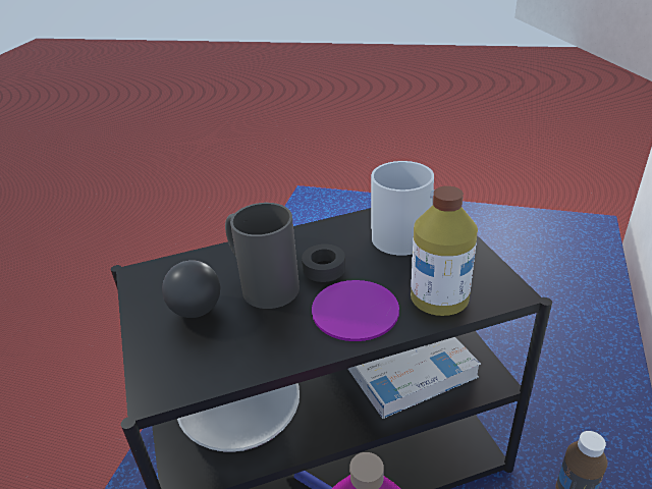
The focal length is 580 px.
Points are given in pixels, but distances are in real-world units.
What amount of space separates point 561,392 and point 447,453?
0.784 feet

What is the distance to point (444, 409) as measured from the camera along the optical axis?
0.739m

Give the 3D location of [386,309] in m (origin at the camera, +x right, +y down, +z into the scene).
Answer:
(0.069, 0.074, 0.662)

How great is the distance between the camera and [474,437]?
882mm

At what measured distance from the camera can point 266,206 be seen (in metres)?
0.674

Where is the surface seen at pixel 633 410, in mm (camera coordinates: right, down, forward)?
(482, 260, 929)

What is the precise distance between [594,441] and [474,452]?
0.569 ft

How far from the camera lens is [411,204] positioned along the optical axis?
707mm

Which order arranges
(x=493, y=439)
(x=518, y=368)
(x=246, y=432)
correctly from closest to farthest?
(x=246, y=432) < (x=493, y=439) < (x=518, y=368)

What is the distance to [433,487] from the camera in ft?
2.683

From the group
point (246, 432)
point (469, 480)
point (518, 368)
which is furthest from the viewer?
point (518, 368)

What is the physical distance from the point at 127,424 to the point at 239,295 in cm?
20.6

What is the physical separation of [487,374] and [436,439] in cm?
16.4

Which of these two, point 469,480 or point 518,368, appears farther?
point 518,368

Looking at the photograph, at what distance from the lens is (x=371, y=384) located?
742 mm

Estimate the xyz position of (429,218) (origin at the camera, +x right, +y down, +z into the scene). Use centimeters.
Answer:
(10.8, -2.7, 61.0)

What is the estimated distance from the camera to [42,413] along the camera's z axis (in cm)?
189.4

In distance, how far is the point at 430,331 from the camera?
635 millimetres

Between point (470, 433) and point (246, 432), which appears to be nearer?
point (246, 432)

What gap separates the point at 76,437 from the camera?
1.808 m

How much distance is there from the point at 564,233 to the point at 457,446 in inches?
25.73

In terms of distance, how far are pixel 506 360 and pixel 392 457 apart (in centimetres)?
29.6
